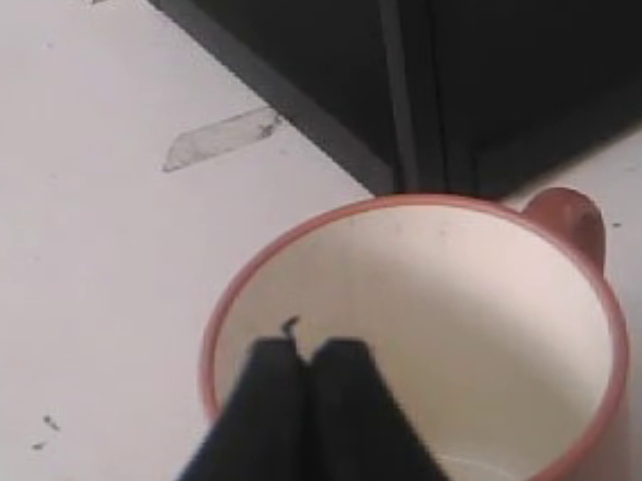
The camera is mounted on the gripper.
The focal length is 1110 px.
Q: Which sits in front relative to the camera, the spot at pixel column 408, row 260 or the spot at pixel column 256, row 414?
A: the spot at pixel column 256, row 414
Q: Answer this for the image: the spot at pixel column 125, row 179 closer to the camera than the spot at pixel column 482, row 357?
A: no
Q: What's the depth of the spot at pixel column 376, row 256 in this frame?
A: 24.1 cm
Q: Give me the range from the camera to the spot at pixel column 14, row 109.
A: 45.5 cm
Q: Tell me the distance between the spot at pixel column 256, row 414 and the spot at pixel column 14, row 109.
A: 38.3 cm
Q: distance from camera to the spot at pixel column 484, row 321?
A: 24.7 cm
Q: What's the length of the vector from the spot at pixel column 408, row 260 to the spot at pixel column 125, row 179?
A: 18.9 cm
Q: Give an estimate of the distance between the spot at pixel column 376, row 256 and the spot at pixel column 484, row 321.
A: 2.8 cm
